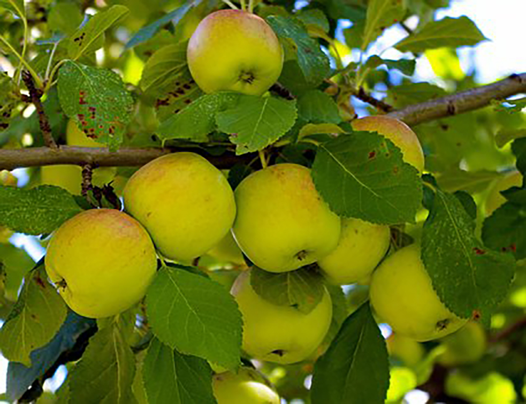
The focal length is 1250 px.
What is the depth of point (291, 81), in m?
0.92
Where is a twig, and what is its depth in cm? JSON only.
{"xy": [39, 109], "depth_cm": 79.9}
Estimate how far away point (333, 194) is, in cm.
78.5
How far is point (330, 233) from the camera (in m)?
0.80
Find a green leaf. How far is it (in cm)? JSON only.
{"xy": [462, 260], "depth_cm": 81.5}
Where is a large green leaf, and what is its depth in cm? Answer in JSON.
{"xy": [367, 178], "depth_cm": 79.4}
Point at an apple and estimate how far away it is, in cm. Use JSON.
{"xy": [101, 262], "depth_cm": 73.4}
